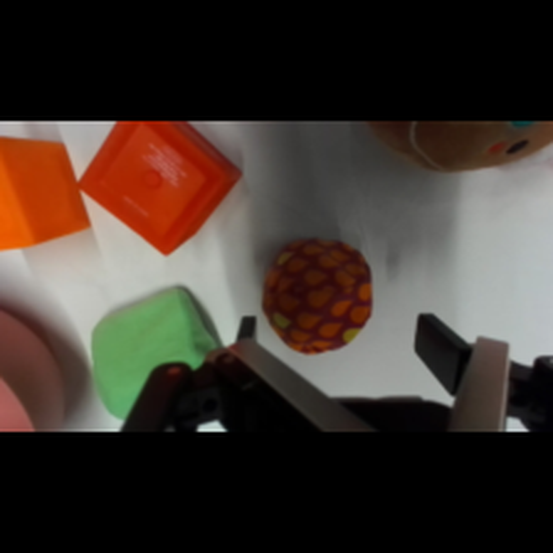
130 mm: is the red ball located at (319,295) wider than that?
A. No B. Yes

A

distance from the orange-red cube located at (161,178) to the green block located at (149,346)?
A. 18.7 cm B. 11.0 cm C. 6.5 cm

B

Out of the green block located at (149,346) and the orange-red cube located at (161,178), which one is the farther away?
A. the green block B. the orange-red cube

A

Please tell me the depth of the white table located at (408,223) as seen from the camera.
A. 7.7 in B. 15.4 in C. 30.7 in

A

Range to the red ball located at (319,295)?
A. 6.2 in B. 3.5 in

A

